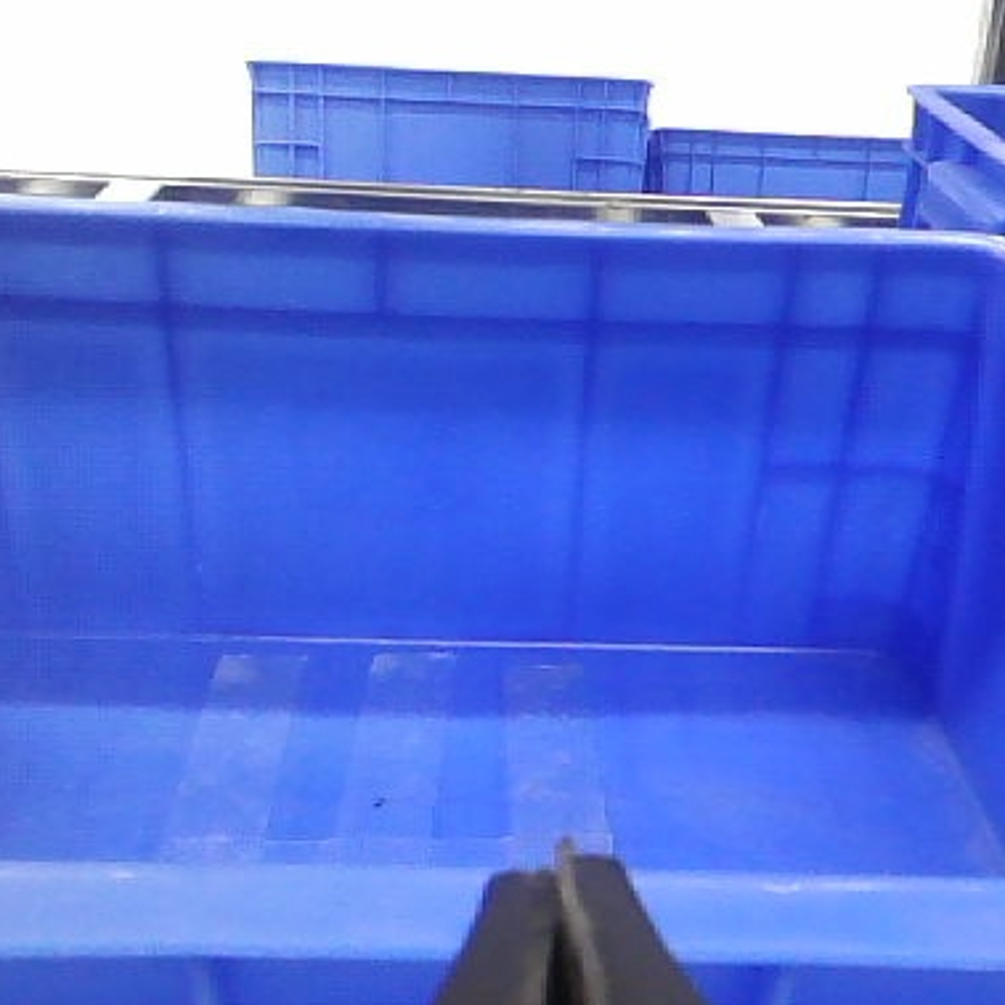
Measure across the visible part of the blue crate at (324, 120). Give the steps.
True size ≈ 42.5 cm
Opposite edges: (255, 118), (645, 138)
Size in pixels = sqrt((645 - 255)^2 + (138 - 118)^2) = 391 px
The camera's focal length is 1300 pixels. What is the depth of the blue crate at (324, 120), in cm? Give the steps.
Depth = focal length * true size / size in pixels = 1300 * 42.5 / 391 = 141.3 cm
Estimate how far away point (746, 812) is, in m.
0.42
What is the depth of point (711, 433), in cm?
45.6
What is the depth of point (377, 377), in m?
0.44
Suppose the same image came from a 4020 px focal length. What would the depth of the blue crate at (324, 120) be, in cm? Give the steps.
Depth = focal length * true size / size in pixels = 4020 * 42.5 / 391 = 437.0 cm
